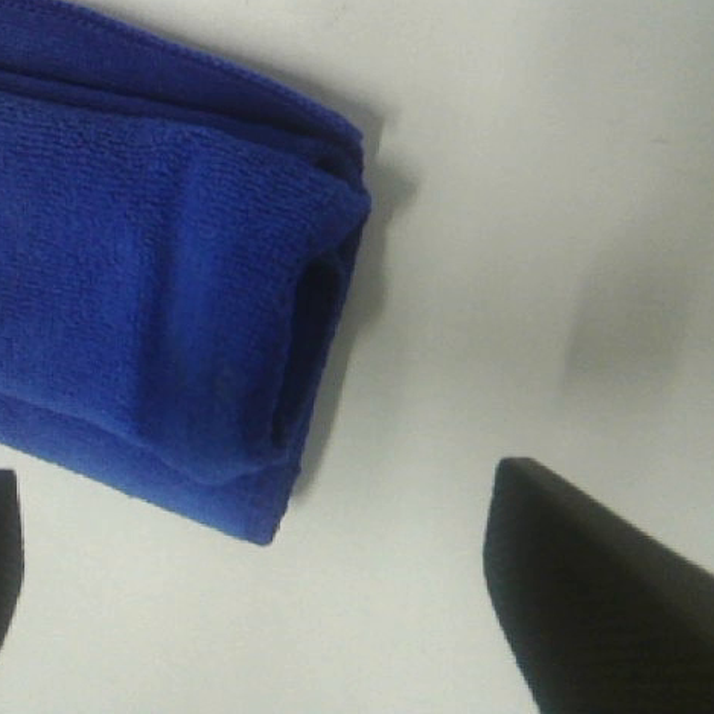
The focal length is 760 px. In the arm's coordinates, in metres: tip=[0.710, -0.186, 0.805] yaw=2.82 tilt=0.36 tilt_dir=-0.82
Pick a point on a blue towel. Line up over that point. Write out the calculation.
Blue towel: at (57, 230)
Going straight down, the gripper lands at: (308, 433)
Gap right in the image ~ -0.049 m
Gap up in the image ~ 0.043 m
Image right, in the arm's axes = (cos(yaw), sin(yaw)) = (cos(2.82), sin(2.82)) = (-0.949, 0.316)
Image up, in the arm's axes = (-sin(yaw), cos(yaw)) = (-0.316, -0.949)
Move = gap right * image right + gap up * image up = -0.049 * (-0.949, 0.316) + 0.043 * (-0.316, -0.949) = (0.033, -0.056) m
New position = tip + move = (0.710, -0.186) + (0.033, -0.056) = (0.743, -0.242) m
Distance to move = sqrt(0.033**2 + (-0.056)**2) = 0.065 m
Lined up to begin with (within 0.02 m)? 0.065 >= 0.02, so no
